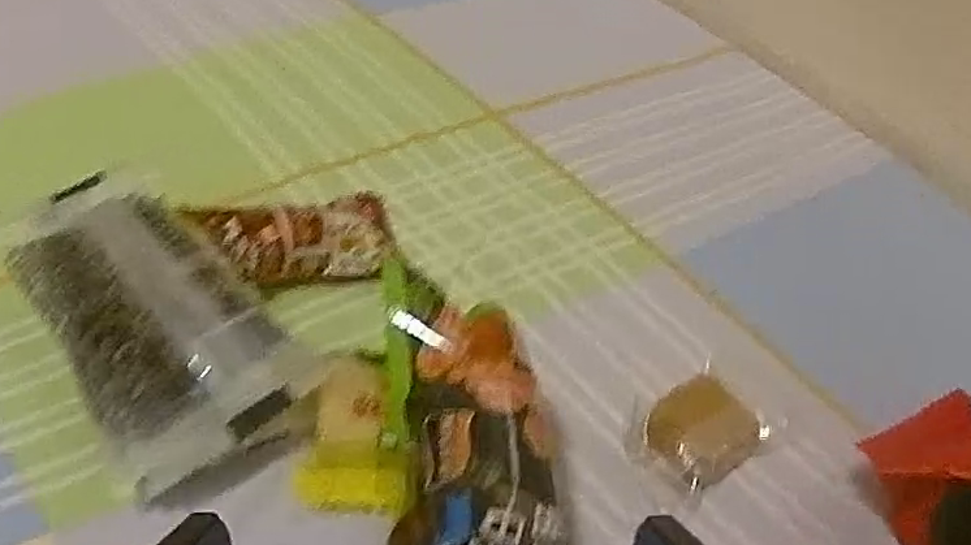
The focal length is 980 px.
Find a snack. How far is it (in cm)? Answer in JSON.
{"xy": [335, 239], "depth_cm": 24.1}
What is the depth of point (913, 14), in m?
0.300
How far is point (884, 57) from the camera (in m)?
0.316
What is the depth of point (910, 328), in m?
0.260
